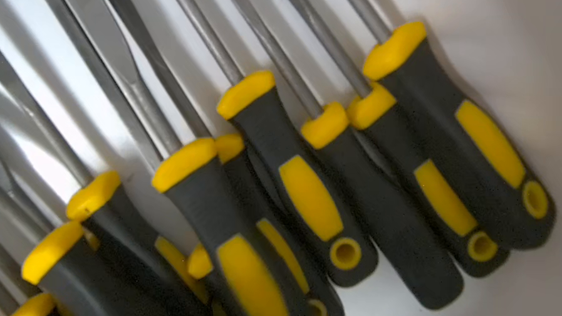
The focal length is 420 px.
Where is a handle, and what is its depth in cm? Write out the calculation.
Position in the image: (508, 200)
Endpoints: (387, 40), (541, 244)
Span in the image = √((541 − 387)² + (244 − 40)²) = 256 px
Real span ≈ 6.4 cm
Distance = focal length × real span ÷ span in the image = 420 × 6.4 ÷ 256 = 10.5 cm
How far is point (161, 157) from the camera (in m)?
0.116
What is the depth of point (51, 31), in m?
0.108
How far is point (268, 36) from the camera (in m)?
0.112
